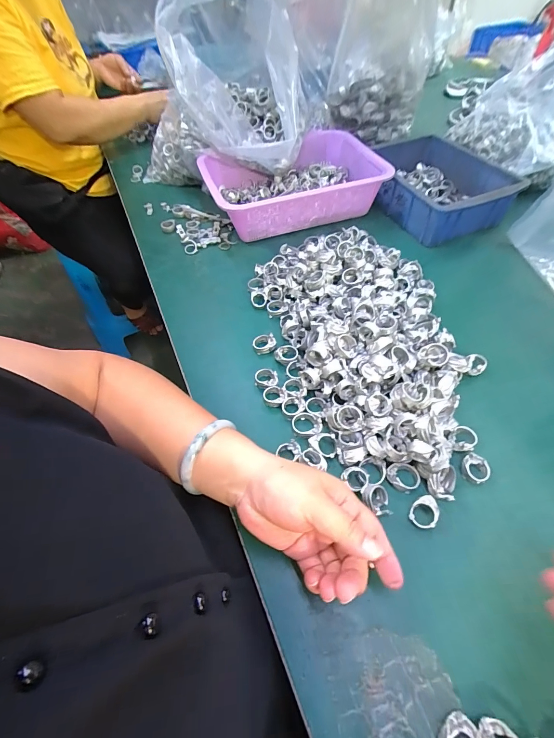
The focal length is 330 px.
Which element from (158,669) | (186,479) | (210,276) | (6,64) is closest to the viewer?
(158,669)

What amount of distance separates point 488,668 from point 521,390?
0.276 meters

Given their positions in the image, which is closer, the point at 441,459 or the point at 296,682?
the point at 296,682

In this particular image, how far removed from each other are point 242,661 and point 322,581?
0.079m

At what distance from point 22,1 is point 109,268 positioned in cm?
51.5

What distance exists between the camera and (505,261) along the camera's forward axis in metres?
0.530

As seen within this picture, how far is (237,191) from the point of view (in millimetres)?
629

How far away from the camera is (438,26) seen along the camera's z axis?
0.944 meters

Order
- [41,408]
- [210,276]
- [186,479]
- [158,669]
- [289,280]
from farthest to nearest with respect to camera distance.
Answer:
[210,276]
[289,280]
[186,479]
[41,408]
[158,669]

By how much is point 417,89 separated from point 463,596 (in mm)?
865

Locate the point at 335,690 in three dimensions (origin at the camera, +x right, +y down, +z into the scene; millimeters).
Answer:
(42, 232, 238)

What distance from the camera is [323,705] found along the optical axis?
9.21 inches

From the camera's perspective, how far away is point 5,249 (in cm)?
175.6

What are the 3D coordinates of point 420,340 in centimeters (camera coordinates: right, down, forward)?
(16.6, -3.3, 38.3)

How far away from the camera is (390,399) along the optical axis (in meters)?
0.342

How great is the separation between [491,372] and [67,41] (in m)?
1.119

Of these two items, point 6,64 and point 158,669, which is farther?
point 6,64

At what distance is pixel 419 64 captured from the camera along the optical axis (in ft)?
2.099

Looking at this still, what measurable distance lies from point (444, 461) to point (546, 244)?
0.433 metres

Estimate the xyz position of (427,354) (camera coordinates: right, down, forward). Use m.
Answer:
(0.168, -0.016, 0.371)

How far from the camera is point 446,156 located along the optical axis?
0.633m

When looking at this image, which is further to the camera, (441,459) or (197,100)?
(197,100)

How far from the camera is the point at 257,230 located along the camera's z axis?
1.820 ft
